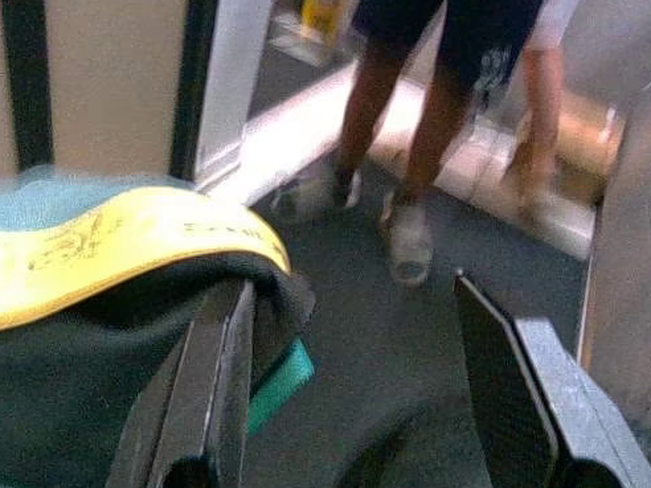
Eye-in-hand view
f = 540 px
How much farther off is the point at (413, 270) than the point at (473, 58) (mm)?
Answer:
226
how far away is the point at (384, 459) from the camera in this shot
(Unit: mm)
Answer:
438
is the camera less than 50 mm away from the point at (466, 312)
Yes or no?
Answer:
No.
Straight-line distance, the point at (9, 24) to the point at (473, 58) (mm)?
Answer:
791
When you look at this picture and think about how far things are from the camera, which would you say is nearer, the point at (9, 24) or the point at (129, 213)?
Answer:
point at (129, 213)
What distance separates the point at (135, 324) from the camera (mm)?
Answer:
115
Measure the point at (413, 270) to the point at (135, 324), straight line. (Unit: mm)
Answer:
1170
